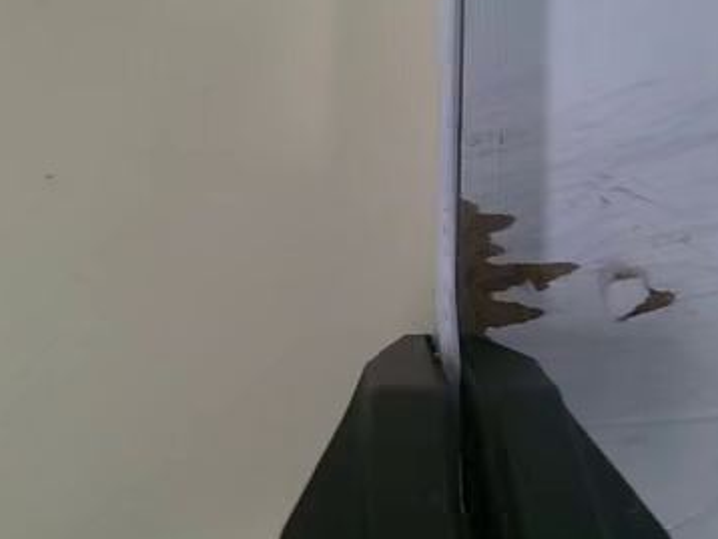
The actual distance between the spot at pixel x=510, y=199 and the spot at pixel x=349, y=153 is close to 0.030m.
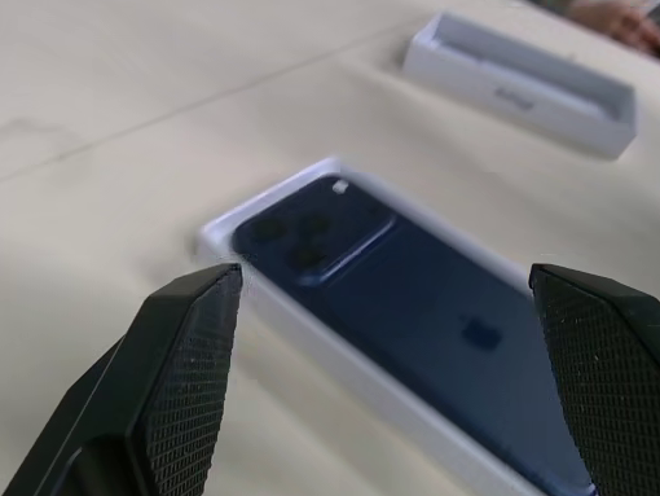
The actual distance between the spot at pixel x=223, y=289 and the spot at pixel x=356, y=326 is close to 0.110m.
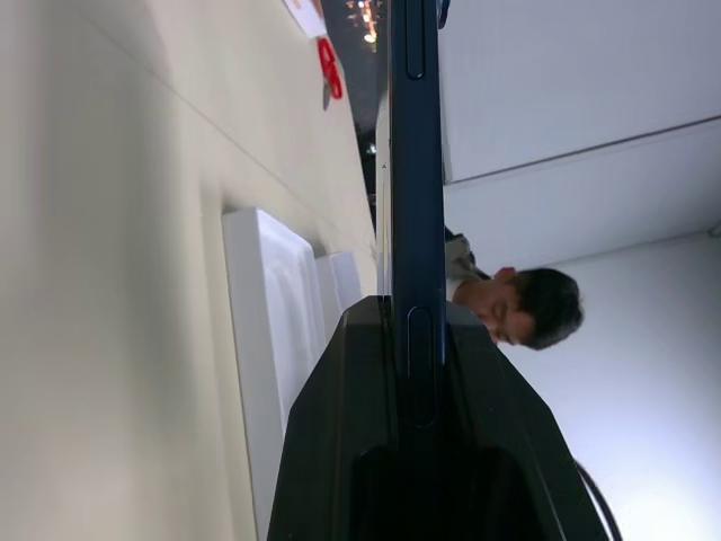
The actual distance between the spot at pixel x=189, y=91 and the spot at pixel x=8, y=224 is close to 0.164m.
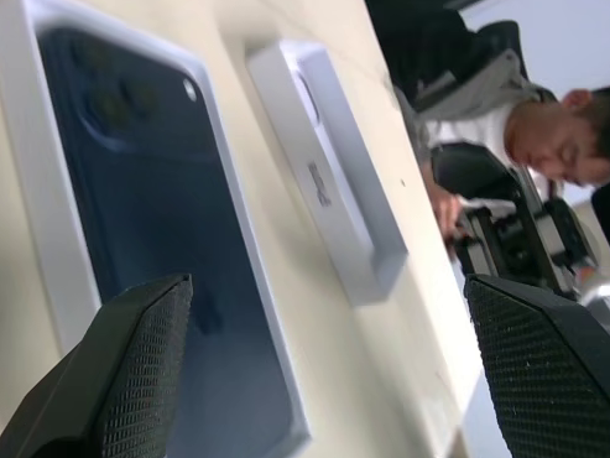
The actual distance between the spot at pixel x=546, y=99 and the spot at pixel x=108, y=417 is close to 1.133m.
